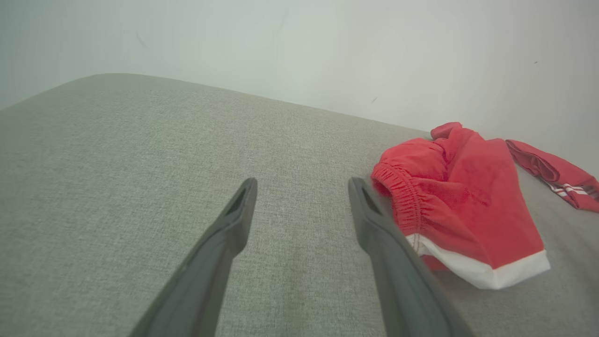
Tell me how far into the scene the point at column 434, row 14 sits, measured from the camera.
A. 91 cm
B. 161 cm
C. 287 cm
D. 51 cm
D
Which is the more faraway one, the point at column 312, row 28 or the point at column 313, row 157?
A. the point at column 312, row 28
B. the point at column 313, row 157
A
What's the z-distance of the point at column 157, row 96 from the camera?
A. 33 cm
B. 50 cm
A
